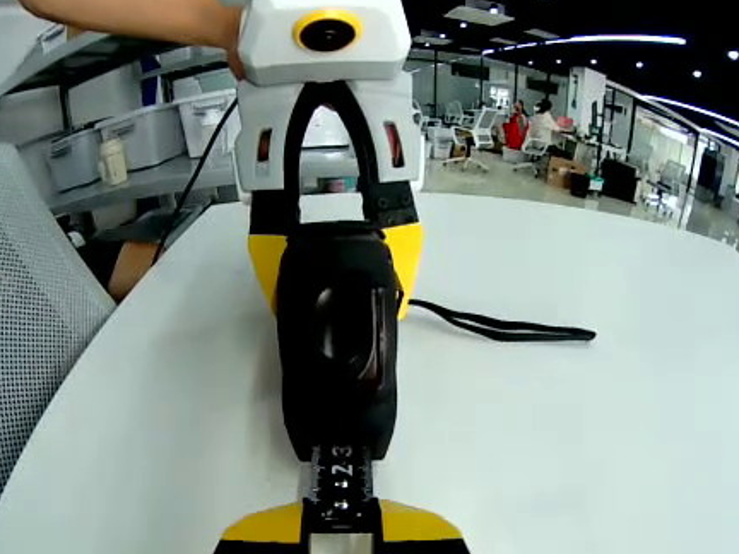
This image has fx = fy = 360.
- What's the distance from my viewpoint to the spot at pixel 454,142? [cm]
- 441.4 cm.
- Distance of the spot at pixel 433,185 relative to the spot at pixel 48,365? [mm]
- They're about 3480 mm apart.
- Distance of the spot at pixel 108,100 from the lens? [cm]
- The depth is 164.8 cm.
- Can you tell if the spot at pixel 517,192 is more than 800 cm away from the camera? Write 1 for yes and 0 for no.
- 0
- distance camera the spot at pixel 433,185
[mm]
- 3417 mm or so.
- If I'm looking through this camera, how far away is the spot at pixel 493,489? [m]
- That's 0.130 m.
